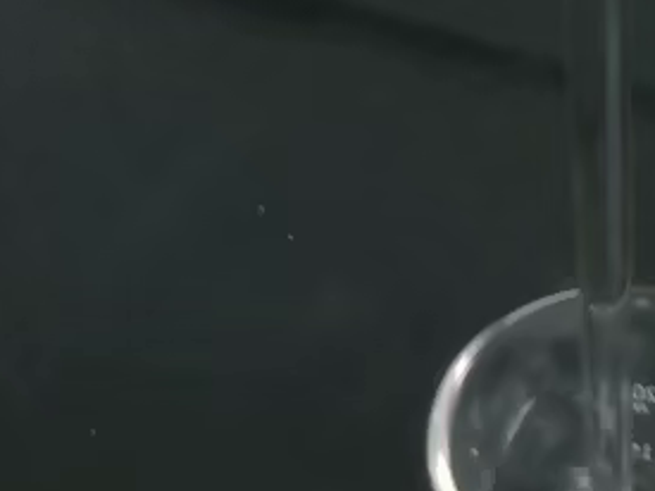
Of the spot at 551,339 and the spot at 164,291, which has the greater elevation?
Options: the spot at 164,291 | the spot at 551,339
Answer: the spot at 551,339
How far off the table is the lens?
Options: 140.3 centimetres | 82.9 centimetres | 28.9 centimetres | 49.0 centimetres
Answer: 28.9 centimetres
